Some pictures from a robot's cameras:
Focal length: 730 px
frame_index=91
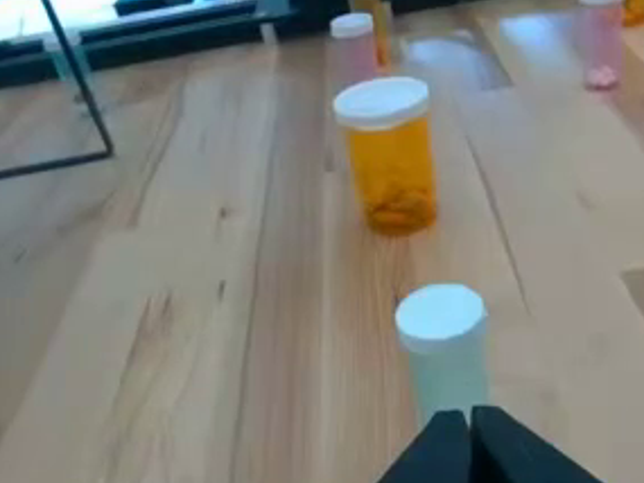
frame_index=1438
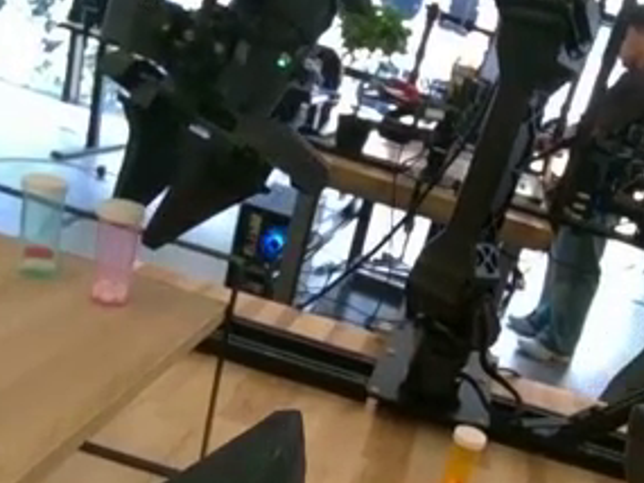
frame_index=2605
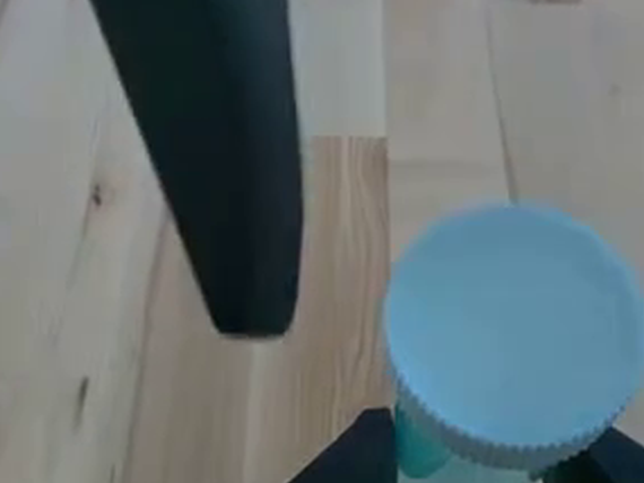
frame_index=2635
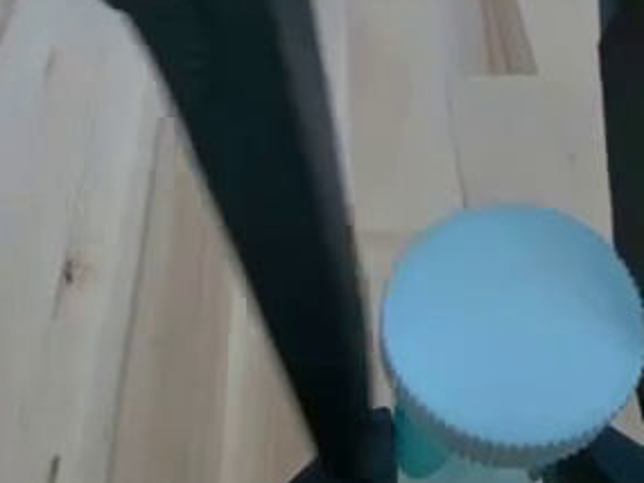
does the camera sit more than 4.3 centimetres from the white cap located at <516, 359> Yep
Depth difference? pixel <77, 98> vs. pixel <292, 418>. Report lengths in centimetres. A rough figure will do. About 10 centimetres
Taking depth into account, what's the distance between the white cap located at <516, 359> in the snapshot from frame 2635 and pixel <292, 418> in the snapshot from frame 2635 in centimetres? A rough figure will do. About 17 centimetres
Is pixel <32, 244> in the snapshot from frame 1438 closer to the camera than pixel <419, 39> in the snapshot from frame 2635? Nope
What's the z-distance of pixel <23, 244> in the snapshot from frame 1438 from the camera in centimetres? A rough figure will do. About 49 centimetres
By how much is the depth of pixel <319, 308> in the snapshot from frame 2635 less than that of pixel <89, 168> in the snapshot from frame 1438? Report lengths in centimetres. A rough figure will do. 393 centimetres
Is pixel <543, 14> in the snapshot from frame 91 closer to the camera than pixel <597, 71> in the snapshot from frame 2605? Nope
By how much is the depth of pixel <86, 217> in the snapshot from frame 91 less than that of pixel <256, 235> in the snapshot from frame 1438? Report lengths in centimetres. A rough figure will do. 240 centimetres
